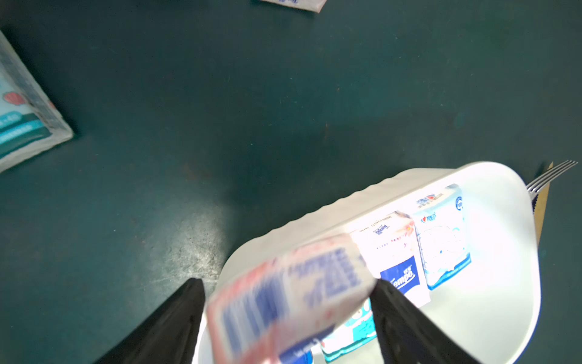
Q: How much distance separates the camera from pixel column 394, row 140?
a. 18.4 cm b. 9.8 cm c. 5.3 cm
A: a
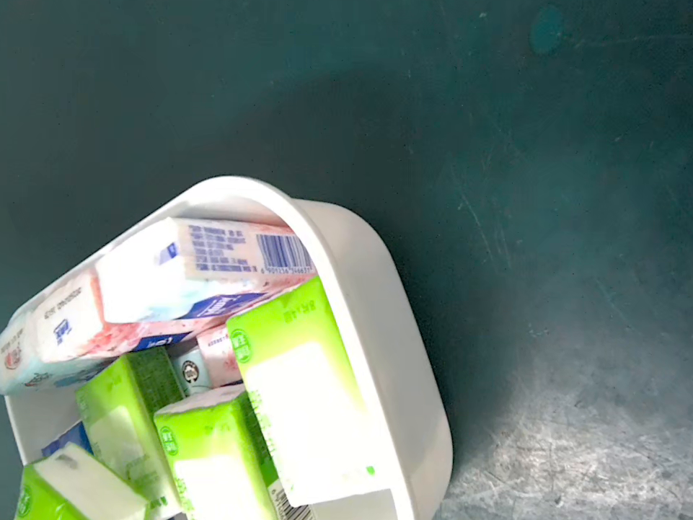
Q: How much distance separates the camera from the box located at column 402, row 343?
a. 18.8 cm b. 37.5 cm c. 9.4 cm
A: a
